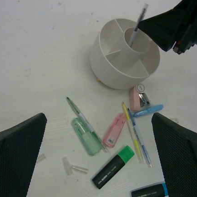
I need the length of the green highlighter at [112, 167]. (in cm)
10.7 cm
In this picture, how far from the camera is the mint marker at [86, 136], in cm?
36.5 cm
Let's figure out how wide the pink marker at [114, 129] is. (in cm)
2.8 cm
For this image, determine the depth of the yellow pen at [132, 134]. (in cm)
41.6 cm
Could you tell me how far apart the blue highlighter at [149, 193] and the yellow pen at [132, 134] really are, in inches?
5.0 in
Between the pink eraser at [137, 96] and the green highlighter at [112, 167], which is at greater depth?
the pink eraser
